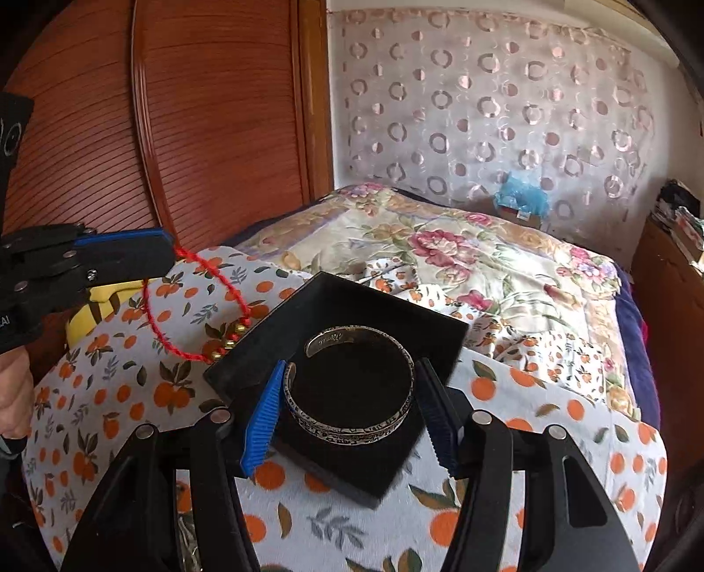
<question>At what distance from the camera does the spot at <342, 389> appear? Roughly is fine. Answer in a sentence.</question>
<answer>The camera sees the spot at <342, 389> at a depth of 13 cm.</answer>
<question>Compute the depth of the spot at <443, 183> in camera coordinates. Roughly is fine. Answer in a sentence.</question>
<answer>In this image, the depth of the spot at <443, 183> is roughly 176 cm.</answer>
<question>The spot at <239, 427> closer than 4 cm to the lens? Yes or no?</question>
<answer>no</answer>
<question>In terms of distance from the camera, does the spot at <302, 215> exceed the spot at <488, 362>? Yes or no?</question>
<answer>yes</answer>
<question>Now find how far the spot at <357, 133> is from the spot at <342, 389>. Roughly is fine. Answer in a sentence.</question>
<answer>Between the spot at <342, 389> and the spot at <357, 133>, the distance is 219 cm.</answer>
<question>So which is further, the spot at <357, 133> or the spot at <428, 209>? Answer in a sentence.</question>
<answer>Out of the spot at <357, 133> and the spot at <428, 209>, the one further from the camera is the spot at <357, 133>.</answer>
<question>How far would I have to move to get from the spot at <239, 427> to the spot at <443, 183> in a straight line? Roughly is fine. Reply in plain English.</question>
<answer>Straight-line distance, the spot at <239, 427> to the spot at <443, 183>: 202 cm.</answer>
